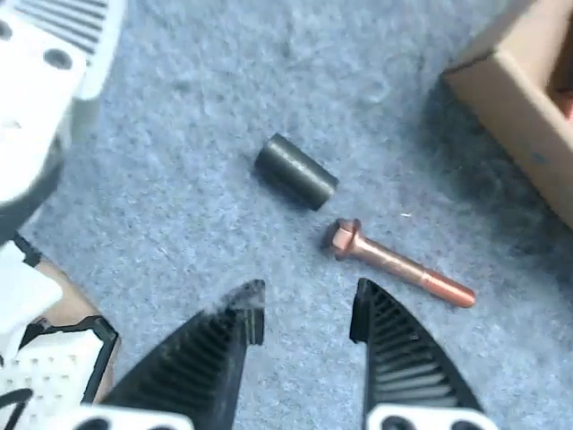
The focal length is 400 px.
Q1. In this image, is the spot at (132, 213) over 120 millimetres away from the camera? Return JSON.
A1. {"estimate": true}

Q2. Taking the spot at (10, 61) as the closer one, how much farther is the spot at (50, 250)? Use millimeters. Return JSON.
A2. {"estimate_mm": 122}

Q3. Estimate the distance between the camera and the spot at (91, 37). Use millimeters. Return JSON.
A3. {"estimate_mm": 91}

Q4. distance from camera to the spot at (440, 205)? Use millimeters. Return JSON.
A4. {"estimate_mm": 186}

